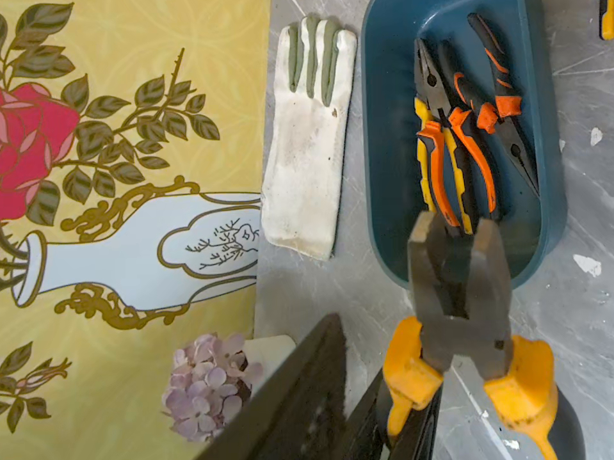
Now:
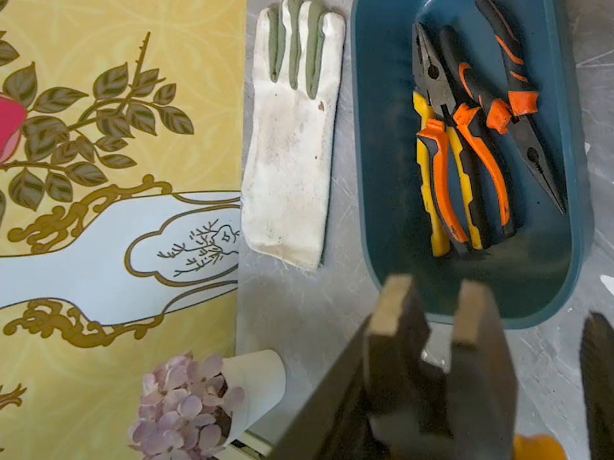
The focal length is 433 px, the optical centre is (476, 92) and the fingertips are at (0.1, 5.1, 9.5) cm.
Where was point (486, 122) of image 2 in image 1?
[477, 123]
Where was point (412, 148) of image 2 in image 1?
[413, 147]
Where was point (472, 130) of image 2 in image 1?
[464, 130]
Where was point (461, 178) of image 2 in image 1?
[455, 172]
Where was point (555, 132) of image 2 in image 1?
[532, 129]
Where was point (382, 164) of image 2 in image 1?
[387, 162]
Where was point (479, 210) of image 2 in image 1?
[470, 199]
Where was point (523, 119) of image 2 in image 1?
[507, 120]
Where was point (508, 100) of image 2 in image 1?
[495, 104]
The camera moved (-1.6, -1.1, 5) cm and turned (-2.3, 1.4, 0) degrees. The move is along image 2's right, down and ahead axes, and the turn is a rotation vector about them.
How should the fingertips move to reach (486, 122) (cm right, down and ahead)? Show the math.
Same point in image 1: (477, 123)
Lens distortion: small
With the camera's turn undone = (477, 123) rotated by (2.3, -1.4, 0) degrees = (466, 106)
Parallax in x = 466 - 486 = -20 px
Pixels from centre = 466 - 476 = -10 px
Depth = (focal length * move right - pixels from centre * move ahead) / parallax = (433 * (-1.6) - (-10) * 5) / (-20) = (-692.8 - (-50)) / (-20) = -642.8 / (-20) = 32.1 cm
Right of the camera = (x - centre x) * depth / focal length = (486 - 476) * 32.1 / 433 = 0.7 cm
Down from the camera = (y - centre y) * depth / focal length = (122 - 92) * 32.1 / 433 = 2.2 cm
From the fingertips = (right, down, depth) - fingertips = (0.7, 2.2, 32.1) - (0.1, 5.1, 9.5) = (0.6, -2.9, 22.6) cm
Would closing now pinch that exact spot? no
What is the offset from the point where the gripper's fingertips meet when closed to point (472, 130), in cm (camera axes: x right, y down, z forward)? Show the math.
Same point in image 1: (464, 130)
Lens distortion: small
With the camera's turn undone = (464, 130) rotated by (2.3, -1.4, 0) degrees = (453, 113)
Parallax in x = 453 - 472 = -19 px
Pixels from centre = 453 - 476 = -23 px
Depth = (focal length * move right - pixels from centre * move ahead) / parallax = (433 * (-1.6) - (-23) * 5) / (-19) = (-692.8 - (-115)) / (-19) = -577.8 / (-19) = 30.4 cm
Right of the camera ≈ -0.3 cm
Down from the camera ≈ 2.5 cm
From the fingertips = (right, down, depth) - fingertips = (-0.3, 2.5, 30.4) - (0.1, 5.1, 9.5) = (-0.4, -2.6, 20.9) cm
Would closing now pinch that exact spot? no
